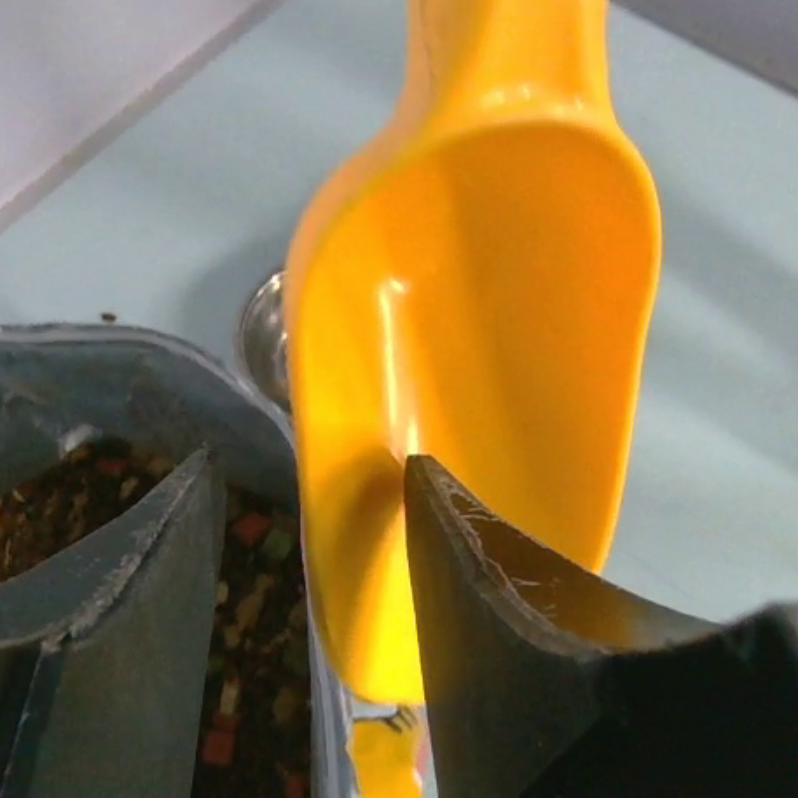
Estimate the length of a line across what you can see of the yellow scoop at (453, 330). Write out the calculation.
Actual size: about 6.0 cm
Opposite edges: (288, 330), (645, 330)
Size in pixels = 645 - 288 = 357 px
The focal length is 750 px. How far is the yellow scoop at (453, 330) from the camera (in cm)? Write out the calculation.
Distance = focal length * actual size / size in pixels = 750 * 6.0 / 357 = 12.6 cm
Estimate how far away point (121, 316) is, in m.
0.551
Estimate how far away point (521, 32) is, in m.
0.100
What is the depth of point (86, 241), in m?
0.579
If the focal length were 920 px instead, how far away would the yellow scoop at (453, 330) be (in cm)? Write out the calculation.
Distance = focal length * actual size / size in pixels = 920 * 6.0 / 357 = 15.5 cm
